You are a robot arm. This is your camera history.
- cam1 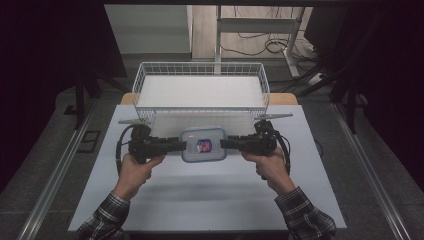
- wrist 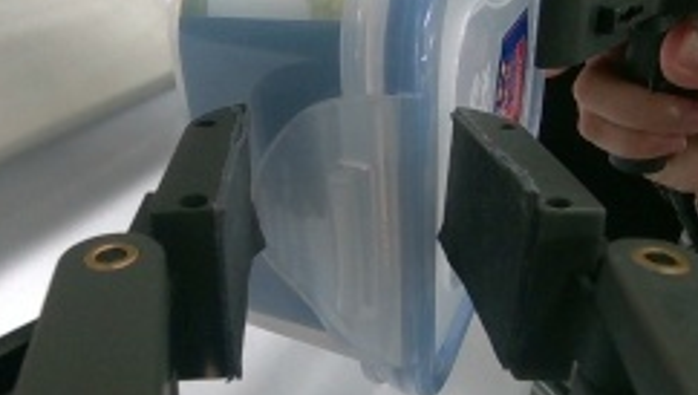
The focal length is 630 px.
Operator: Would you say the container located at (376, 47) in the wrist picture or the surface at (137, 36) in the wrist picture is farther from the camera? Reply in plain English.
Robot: The surface at (137, 36) in the wrist picture is more distant.
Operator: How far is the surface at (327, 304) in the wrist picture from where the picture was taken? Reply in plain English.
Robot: Maybe 5.5 in.
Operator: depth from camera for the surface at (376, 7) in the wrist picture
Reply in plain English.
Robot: Roughly 4.0 in from the viewpoint.
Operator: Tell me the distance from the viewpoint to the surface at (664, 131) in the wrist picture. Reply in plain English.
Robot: It's about 10.0 in away.
